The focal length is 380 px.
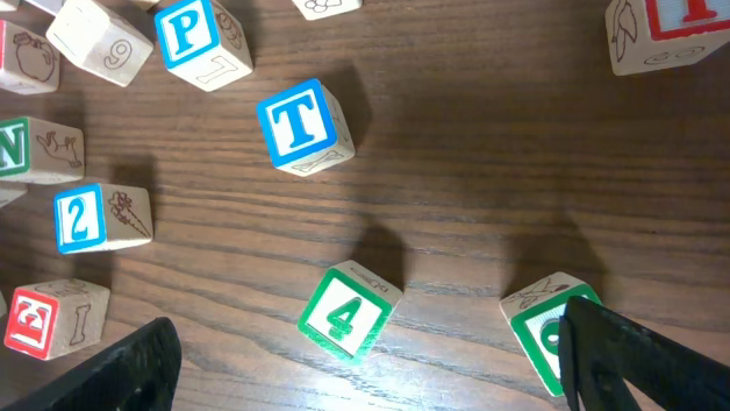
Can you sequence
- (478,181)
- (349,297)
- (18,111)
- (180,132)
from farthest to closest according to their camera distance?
1. (18,111)
2. (180,132)
3. (478,181)
4. (349,297)

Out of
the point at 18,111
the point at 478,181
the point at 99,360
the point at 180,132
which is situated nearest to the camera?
the point at 99,360

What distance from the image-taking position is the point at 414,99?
17.6 centimetres

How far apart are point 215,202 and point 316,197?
0.056 metres

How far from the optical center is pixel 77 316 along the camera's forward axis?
0.192 meters

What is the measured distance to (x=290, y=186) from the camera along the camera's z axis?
188 mm

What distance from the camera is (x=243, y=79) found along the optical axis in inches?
7.76

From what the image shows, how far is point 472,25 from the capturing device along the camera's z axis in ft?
0.566

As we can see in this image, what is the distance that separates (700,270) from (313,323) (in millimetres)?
153

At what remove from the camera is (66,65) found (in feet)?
0.739

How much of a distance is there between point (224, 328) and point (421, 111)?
0.479 ft

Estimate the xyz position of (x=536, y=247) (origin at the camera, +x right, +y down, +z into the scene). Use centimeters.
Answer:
(7.3, 1.8, 16.1)

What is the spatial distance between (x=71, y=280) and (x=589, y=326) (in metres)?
0.251

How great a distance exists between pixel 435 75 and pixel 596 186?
0.085 meters

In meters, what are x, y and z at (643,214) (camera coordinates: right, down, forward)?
(0.113, 0.004, 0.153)

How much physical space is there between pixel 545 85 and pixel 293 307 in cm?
15.4

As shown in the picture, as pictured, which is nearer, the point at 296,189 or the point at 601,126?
the point at 601,126

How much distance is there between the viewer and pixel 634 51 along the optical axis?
0.139 metres

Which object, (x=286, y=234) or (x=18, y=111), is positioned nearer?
(x=286, y=234)

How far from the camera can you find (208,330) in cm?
19.4

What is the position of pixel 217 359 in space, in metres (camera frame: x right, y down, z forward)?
(-0.076, 0.079, 0.192)

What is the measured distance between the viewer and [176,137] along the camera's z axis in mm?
205

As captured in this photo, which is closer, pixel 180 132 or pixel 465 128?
pixel 465 128
